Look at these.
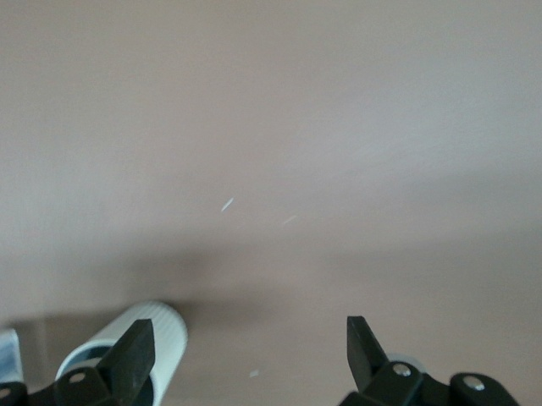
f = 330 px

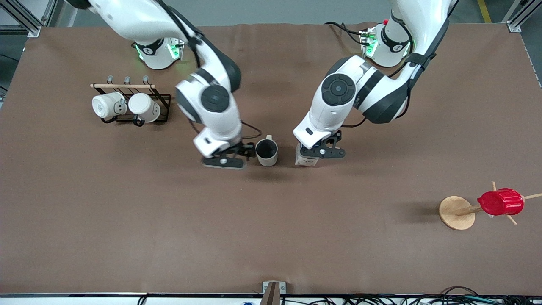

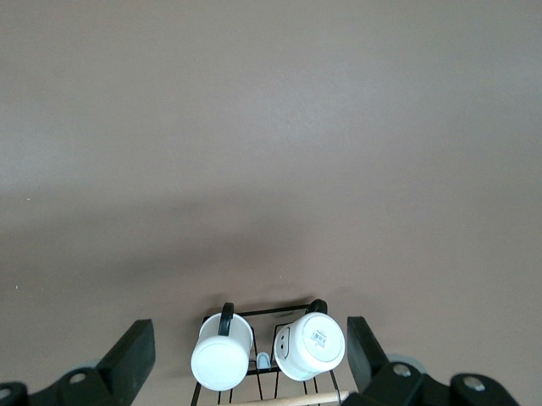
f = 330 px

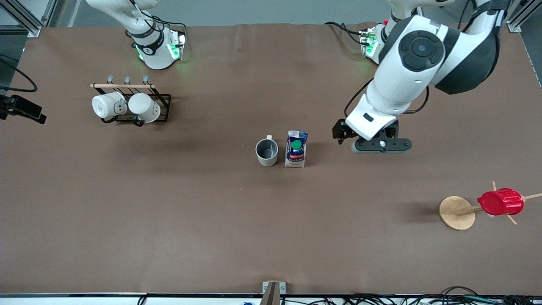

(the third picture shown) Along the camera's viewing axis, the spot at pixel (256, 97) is 56.9 cm out.
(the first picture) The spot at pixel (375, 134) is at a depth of 33.6 cm.
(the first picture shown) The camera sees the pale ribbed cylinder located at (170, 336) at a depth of 31.1 cm.
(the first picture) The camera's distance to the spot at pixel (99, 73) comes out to 33.3 cm.
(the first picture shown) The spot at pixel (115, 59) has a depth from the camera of 33.2 cm.
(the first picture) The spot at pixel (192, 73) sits 33.3 cm from the camera.
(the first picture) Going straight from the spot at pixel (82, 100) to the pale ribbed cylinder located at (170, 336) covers 25.5 cm.
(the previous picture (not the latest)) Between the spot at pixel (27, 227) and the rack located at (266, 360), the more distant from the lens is the spot at pixel (27, 227).
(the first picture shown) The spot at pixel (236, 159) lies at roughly 33.7 cm from the camera.
